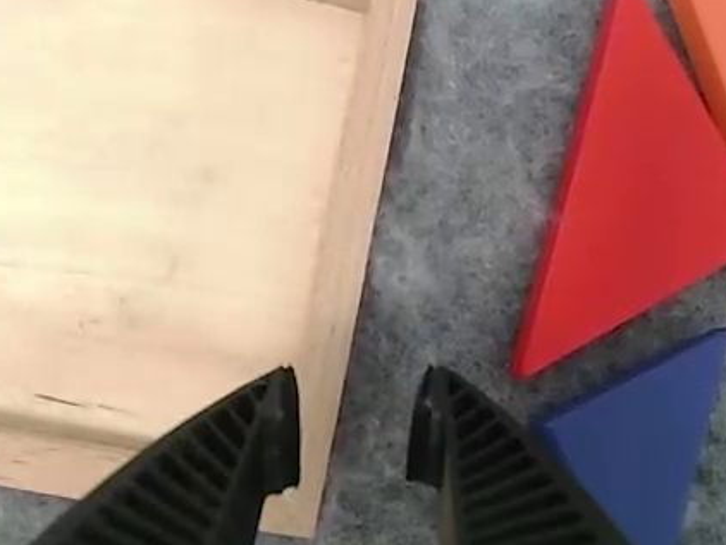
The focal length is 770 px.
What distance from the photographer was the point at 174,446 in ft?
0.344

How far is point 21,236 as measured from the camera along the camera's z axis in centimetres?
15.8

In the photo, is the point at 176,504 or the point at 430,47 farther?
the point at 430,47

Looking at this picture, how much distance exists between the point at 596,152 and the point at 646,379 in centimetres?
5.1

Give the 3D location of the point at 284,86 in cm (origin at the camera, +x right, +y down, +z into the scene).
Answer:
(-1.7, -4.1, 17.1)

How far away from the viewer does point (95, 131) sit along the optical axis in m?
0.163

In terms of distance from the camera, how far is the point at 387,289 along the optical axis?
0.169m

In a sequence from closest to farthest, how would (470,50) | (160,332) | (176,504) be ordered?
(176,504) < (160,332) < (470,50)

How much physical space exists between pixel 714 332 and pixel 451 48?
0.285 feet

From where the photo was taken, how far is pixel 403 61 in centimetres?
17.0

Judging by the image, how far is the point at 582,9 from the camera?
186mm

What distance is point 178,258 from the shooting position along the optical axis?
16.2 cm

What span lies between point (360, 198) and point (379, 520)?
6.8 cm

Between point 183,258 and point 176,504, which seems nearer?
point 176,504

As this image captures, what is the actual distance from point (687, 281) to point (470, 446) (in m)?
0.086

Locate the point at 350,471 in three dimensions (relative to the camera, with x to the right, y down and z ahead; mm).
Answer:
(-3, 42, 163)

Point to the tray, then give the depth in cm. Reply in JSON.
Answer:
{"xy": [374, 167], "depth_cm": 16.7}

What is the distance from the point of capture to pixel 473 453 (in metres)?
0.111
